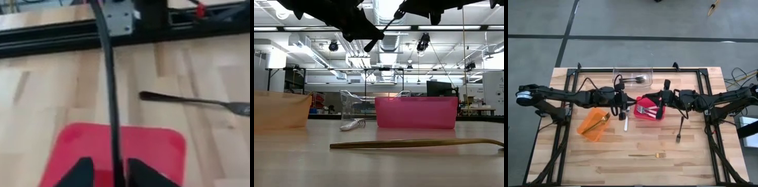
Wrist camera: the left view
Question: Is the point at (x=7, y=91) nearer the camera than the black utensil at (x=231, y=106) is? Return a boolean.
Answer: false

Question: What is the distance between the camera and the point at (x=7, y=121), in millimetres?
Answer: 449 millimetres from the camera.

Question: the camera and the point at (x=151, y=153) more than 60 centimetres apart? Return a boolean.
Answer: false

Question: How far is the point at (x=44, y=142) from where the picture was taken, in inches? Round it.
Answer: The depth is 16 inches.

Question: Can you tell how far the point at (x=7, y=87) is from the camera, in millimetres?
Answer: Estimated at 510 millimetres.

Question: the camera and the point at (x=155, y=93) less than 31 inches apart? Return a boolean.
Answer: true

